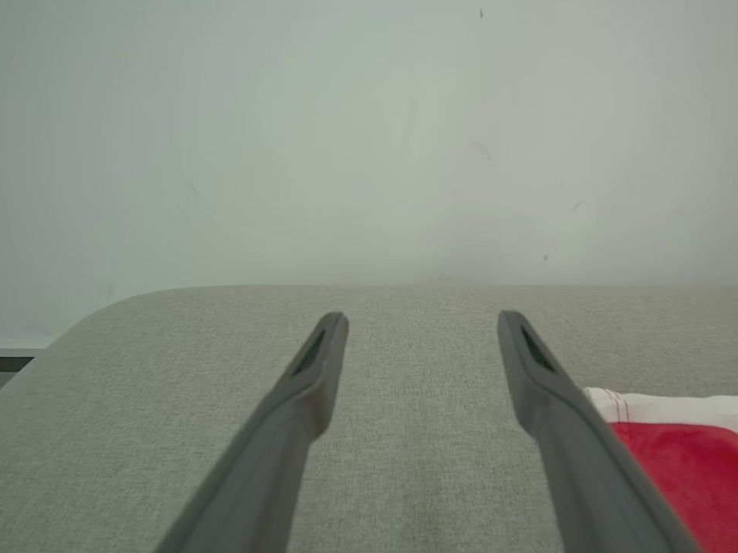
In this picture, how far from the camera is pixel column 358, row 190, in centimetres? Somewhere near 56 centimetres.
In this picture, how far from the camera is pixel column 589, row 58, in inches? It's 18 inches away.
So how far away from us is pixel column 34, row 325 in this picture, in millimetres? Roughly 725 millimetres.
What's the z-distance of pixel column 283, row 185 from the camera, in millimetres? It's roughly 563 millimetres from the lens.
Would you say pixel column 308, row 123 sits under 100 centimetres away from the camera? yep
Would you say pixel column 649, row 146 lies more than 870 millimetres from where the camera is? nope
